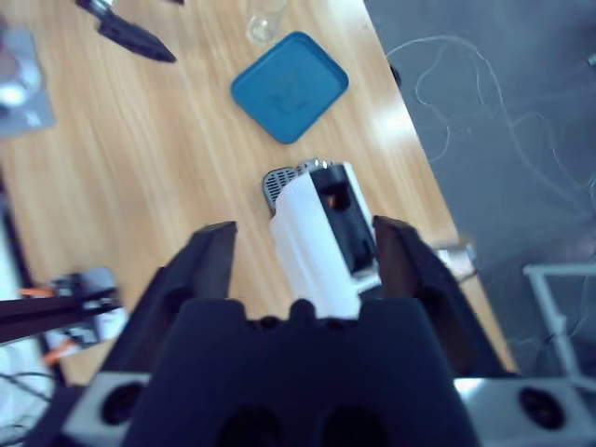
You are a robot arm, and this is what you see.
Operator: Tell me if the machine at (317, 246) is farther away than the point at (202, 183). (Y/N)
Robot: N.
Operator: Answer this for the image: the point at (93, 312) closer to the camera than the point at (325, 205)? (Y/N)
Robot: N.
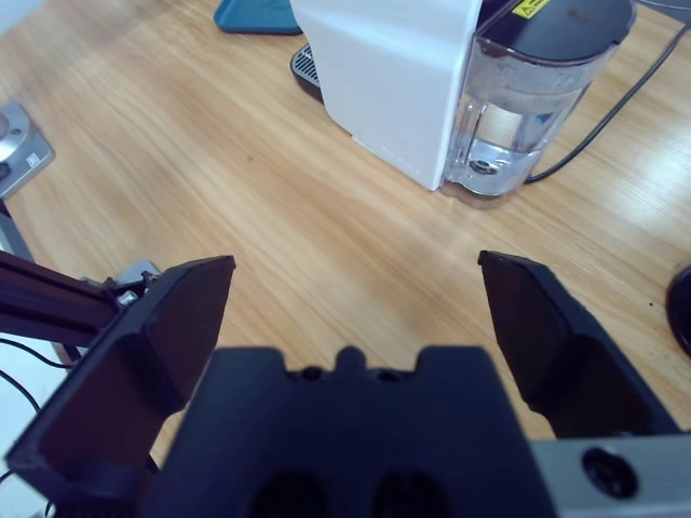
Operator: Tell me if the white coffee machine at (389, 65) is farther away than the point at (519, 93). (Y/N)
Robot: Y.
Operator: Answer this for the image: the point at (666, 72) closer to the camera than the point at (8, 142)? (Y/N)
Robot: Y.
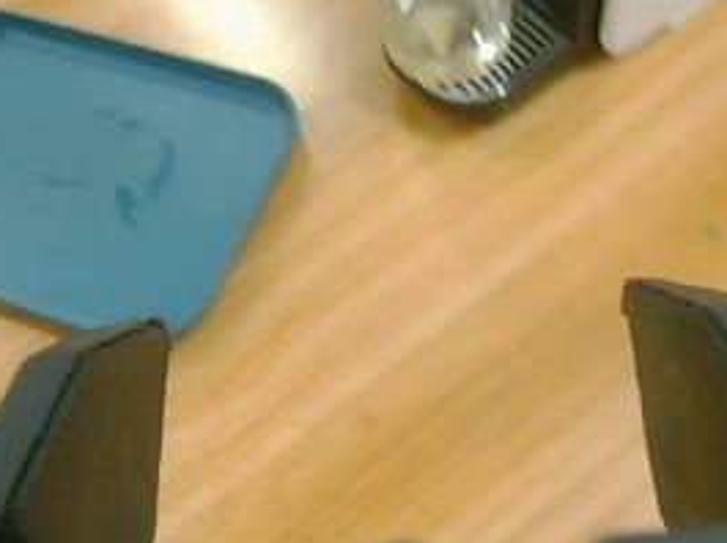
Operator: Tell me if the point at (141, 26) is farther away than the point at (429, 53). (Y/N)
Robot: Y.
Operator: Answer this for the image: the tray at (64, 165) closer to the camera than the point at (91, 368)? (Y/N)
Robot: N.
